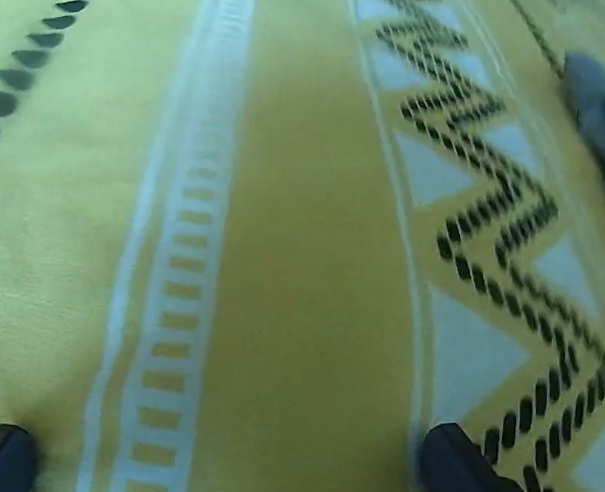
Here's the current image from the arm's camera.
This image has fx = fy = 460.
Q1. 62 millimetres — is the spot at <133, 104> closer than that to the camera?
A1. no

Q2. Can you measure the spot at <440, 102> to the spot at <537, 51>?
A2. around 168 millimetres

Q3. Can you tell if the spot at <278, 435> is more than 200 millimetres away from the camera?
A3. no

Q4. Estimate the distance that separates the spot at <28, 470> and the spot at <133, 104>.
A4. around 127 millimetres

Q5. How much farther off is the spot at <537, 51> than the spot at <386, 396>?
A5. around 181 millimetres

